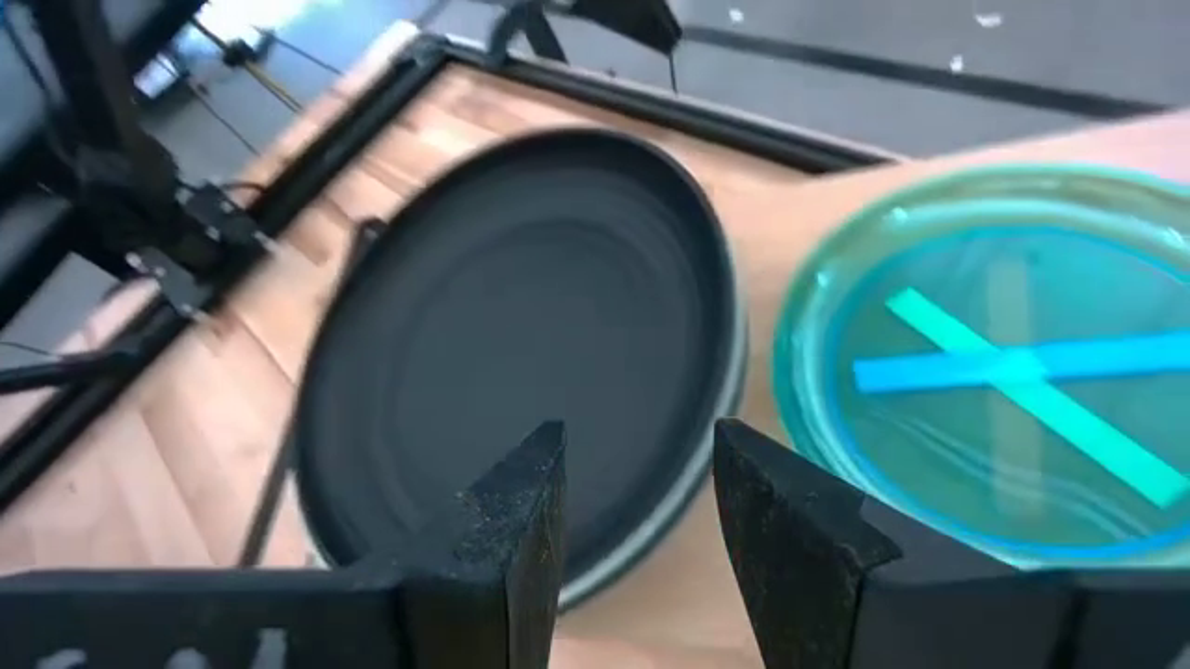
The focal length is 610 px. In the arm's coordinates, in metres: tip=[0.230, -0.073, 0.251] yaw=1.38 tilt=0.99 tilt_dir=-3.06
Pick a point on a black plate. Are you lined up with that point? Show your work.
Black plate: pixel (521, 318)
Where the gripper would land if lowered vertically: (758, 572)
Offset right in the picture: about -0.076 m
Offset up in the picture: about 0.098 m
Picture right, in the arm's axes = (cos(yaw), sin(yaw)) = (cos(1.38), sin(1.38)) = (0.190, 0.982)
Picture up, in the arm's axes = (-sin(yaw), cos(yaw)) = (-0.982, 0.190)
Move = offset right * picture right + offset up * picture up = -0.076 * (0.190, 0.982) + 0.098 * (-0.982, 0.190) = (-0.111, -0.056) m
New position = tip + move = (0.230, -0.073) + (-0.111, -0.056) = (0.119, -0.129) m
Length of the move = sqrt((-0.111)^2 + (-0.056)^2) = 0.124 m
Lined up (within 0.02 m)? 0.124 >= 0.02, so no
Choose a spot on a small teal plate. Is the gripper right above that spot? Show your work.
Small teal plate: pixel (1006, 372)
Where the gripper would land if lowered vertically: (758, 572)
Offset right in the picture: about 0.091 m
Offset up in the picture: about 0.057 m
Picture right, in the arm's axes = (cos(yaw), sin(yaw)) = (cos(1.38), sin(1.38)) = (0.190, 0.982)
Picture up, in the arm's axes = (-sin(yaw), cos(yaw)) = (-0.982, 0.190)
Move = offset right * picture right + offset up * picture up = 0.091 * (0.190, 0.982) + 0.057 * (-0.982, 0.190) = (-0.039, 0.100) m
New position = tip + move = (0.230, -0.073) + (-0.039, 0.100) = (0.191, 0.027) m
Length of the move = sqrt((-0.039)^2 + 0.100^2) = 0.107 m
Lined up (within 0.02 m)? 0.107 >= 0.02, so no
